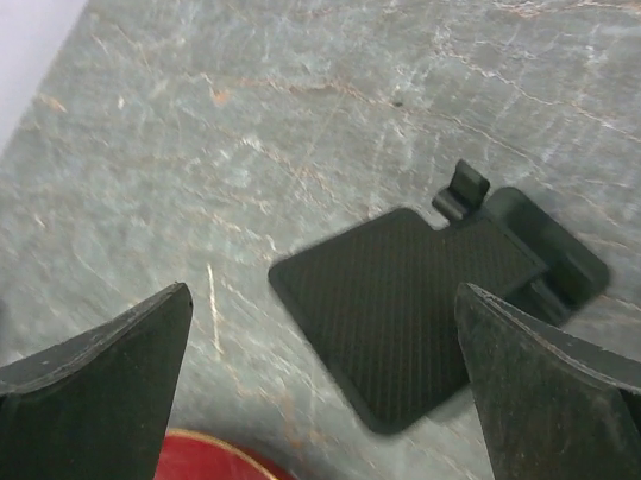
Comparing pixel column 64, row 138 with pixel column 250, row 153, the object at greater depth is pixel column 64, row 138.
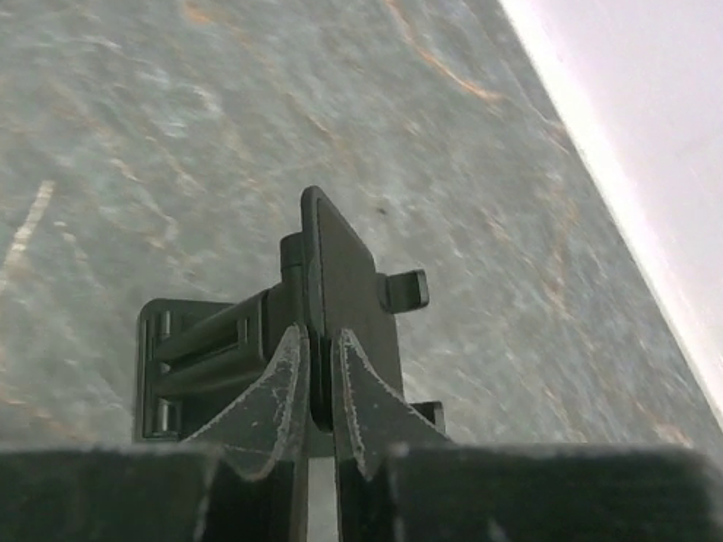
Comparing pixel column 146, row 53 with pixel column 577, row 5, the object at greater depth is pixel column 577, row 5.
